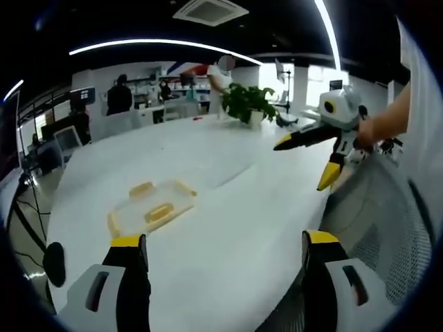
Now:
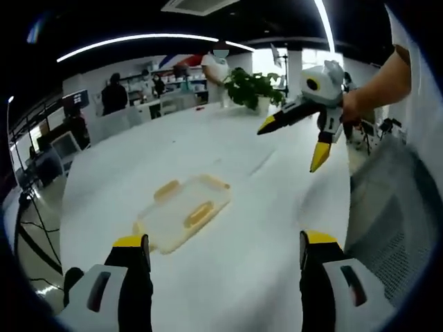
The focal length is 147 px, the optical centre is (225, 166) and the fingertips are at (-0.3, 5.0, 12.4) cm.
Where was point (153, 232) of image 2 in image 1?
[124, 224]
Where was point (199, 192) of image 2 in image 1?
[168, 195]
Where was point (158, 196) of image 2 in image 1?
[133, 194]
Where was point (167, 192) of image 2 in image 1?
[141, 191]
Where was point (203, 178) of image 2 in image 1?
[175, 183]
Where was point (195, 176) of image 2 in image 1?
[170, 181]
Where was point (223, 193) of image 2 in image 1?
[189, 199]
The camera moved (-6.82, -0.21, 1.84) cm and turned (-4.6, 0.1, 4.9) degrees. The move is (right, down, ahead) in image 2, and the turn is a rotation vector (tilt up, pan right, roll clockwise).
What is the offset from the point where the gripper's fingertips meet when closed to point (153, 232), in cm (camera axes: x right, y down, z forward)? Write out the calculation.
Match in image 1: (124, 224)
Lens distortion: too large to triangulate
Estimated depth ≈ 20.9 cm
Right of the camera ≈ -12.1 cm
Down from the camera ≈ 11.2 cm
From the fingertips = (right, down, depth) − fingertips = (-12.1, 11.2, 20.9) − (-0.3, 5.0, 12.4) = (-11.8, 6.2, 8.5) cm
Between the fingers? no
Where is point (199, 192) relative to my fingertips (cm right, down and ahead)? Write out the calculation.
Match in image 1: (168, 195)
Lens distortion: too large to triangulate
Estimated depth ≈ 29.2 cm
Right of the camera ≈ -5.3 cm
Down from the camera ≈ 5.3 cm
From the fingertips = (right, down, depth) − fingertips = (-5.3, 5.3, 29.2) − (-0.3, 5.0, 12.4) = (-5.0, 0.3, 16.8) cm
Between the fingers? no
